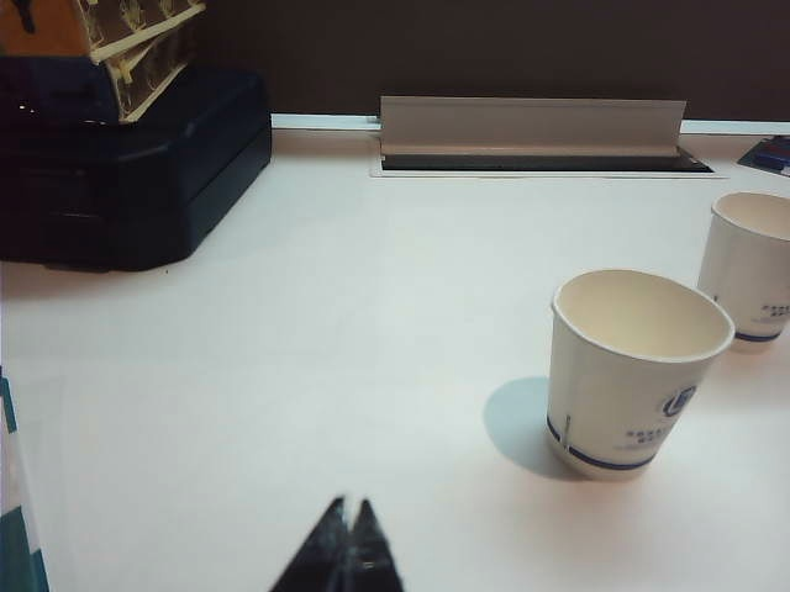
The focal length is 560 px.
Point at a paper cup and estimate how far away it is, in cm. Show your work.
Pixel: (637, 339)
Endpoints: (554, 449), (668, 280)
Apparent size = √((668 − 554)² + (449 − 280)²) = 204 px
True size ≈ 10.0 cm
Distance from the camera = focal length × true size ÷ apparent size = 560 × 10.0 ÷ 204 = 27.5 cm
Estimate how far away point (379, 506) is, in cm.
25.9
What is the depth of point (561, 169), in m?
0.63
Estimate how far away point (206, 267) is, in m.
0.43
